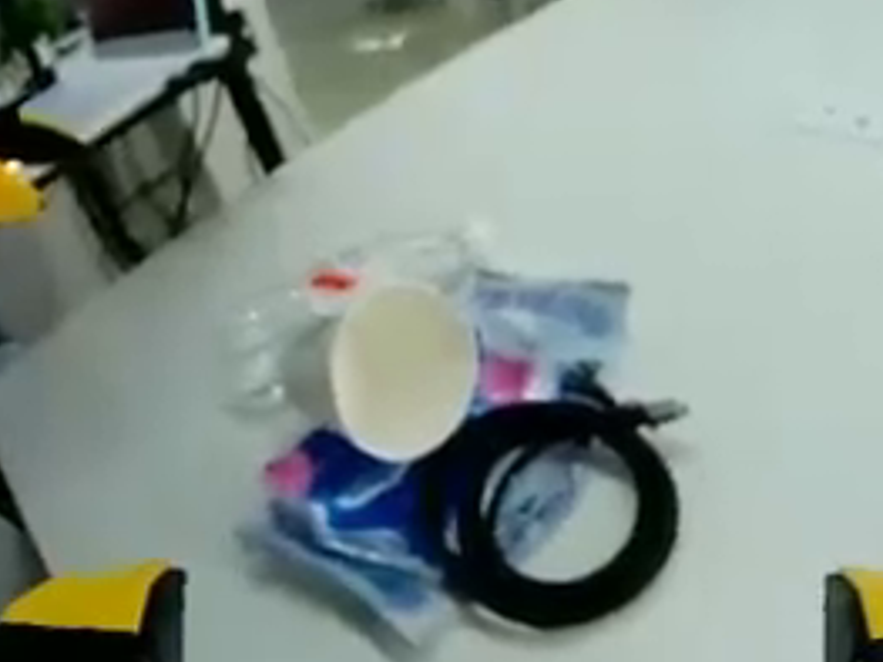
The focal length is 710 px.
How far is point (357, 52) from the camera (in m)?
3.742
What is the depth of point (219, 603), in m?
0.287
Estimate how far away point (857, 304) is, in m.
0.346
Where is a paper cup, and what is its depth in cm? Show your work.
Location: (381, 374)
Opposite edges: (343, 434), (438, 292)
Size in pixels = sqrt((438 - 343)^2 + (434 - 292)^2) = 171 px
True size: about 7.1 cm
Distance from the camera = focal length * true size / size in pixels = 710 * 7.1 / 171 = 29.5 cm
